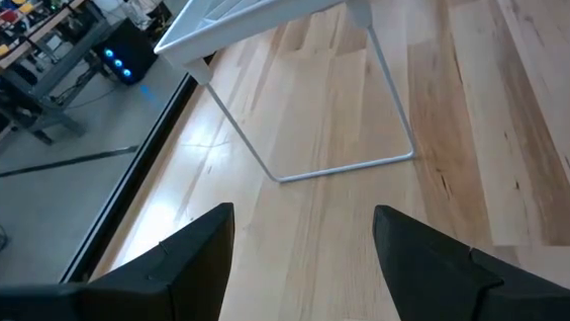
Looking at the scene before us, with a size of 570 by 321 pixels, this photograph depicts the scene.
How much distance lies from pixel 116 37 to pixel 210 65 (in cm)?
295.2

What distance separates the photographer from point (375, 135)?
294 mm

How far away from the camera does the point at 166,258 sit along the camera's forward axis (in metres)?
0.066

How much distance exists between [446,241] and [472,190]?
6.61 inches

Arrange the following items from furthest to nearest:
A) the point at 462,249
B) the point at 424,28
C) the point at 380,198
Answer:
1. the point at 424,28
2. the point at 380,198
3. the point at 462,249

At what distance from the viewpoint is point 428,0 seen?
0.392 m

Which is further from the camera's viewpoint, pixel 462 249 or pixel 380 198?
pixel 380 198

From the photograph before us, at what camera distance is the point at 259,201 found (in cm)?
30.6

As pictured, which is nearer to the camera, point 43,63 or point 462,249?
point 462,249

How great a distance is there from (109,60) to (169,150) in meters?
3.023

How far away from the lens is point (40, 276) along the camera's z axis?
5.526 feet

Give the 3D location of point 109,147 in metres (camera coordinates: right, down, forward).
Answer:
(-1.285, -0.096, 2.371)

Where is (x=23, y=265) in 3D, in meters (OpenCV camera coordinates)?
(-1.484, 0.597, 1.811)

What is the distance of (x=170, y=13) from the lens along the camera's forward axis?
377.4cm

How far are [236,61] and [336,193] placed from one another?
0.341 metres

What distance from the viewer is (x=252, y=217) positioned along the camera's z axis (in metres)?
0.297

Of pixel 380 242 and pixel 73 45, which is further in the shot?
pixel 73 45

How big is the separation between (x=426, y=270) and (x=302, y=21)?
0.499 metres

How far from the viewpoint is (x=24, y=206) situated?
2310 millimetres

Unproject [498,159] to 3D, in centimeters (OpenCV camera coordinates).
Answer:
(14.8, -0.1, 22.7)

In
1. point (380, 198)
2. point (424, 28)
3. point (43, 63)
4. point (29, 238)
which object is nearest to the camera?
point (380, 198)

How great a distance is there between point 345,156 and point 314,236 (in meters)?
0.080

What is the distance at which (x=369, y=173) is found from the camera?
0.270 m
